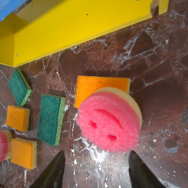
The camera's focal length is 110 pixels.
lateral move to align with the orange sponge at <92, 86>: 0.4 centimetres to the left
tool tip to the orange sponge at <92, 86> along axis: 14.4 centimetres
